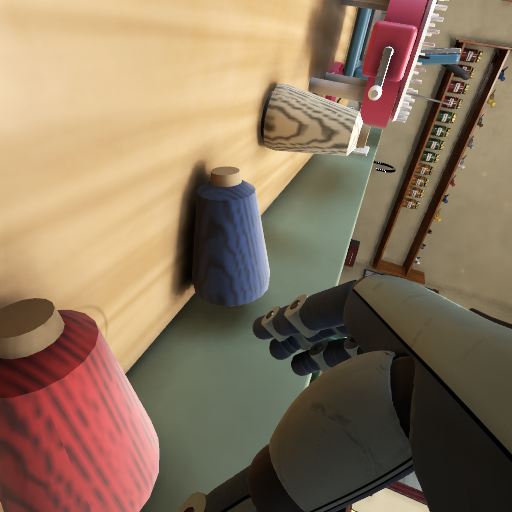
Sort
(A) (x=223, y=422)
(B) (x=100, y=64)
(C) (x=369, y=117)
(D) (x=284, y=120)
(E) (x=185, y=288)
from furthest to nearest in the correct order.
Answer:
(C) (x=369, y=117)
(D) (x=284, y=120)
(E) (x=185, y=288)
(A) (x=223, y=422)
(B) (x=100, y=64)

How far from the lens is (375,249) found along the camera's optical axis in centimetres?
360.2

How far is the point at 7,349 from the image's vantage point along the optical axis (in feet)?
0.468

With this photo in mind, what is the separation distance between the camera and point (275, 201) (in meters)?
0.662

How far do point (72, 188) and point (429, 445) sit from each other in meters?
0.193

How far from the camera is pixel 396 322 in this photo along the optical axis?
0.087 metres

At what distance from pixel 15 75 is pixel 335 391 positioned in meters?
0.166

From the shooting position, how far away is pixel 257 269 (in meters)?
0.345

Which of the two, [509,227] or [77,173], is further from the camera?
[509,227]

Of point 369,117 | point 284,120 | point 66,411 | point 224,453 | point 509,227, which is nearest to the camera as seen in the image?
point 66,411

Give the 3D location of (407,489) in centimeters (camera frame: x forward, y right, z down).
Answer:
(188.5, 79.7, 122.8)

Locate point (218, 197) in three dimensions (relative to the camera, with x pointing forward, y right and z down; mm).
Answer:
(309, -32, -50)

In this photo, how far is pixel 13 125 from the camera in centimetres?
14.9

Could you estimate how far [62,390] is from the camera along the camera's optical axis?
0.147 metres

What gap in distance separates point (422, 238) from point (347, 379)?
344.9 cm

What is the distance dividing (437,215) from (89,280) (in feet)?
11.050

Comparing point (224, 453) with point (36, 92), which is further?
point (224, 453)

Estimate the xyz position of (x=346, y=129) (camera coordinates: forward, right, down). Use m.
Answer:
(0.422, 0.107, -0.149)

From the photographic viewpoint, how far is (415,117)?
292.8 cm

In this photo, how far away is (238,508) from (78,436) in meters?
0.104

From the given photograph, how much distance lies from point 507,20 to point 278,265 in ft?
10.073

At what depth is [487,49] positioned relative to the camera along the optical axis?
257.1 centimetres

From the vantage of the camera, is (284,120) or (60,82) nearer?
(60,82)
